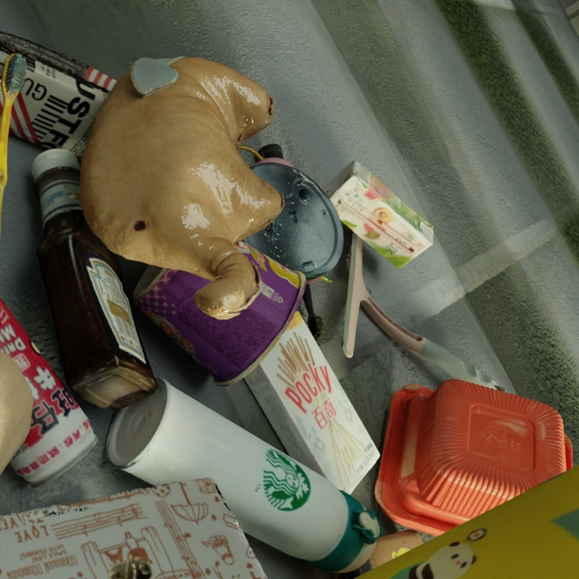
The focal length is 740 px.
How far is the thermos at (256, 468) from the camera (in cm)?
54.1
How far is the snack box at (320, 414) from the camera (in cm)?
65.3
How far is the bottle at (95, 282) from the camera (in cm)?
51.2
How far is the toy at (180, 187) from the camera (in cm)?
50.2
